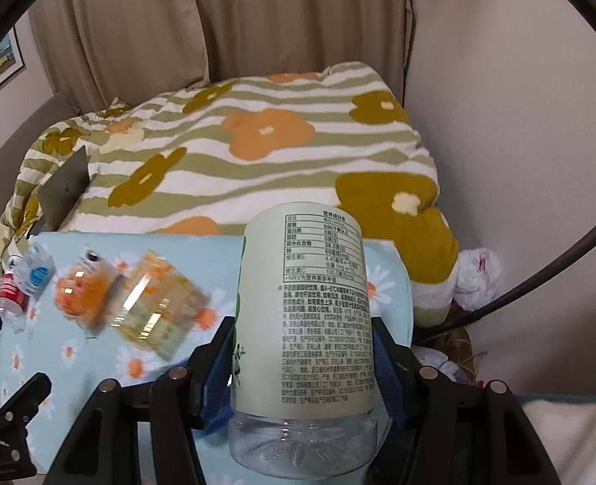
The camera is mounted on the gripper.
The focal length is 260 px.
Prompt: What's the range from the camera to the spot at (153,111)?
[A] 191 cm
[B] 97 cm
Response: B

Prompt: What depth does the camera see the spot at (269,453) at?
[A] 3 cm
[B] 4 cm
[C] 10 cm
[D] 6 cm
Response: D

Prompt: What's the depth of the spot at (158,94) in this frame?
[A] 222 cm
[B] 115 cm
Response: B

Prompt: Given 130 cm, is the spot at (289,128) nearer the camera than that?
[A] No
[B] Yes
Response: B

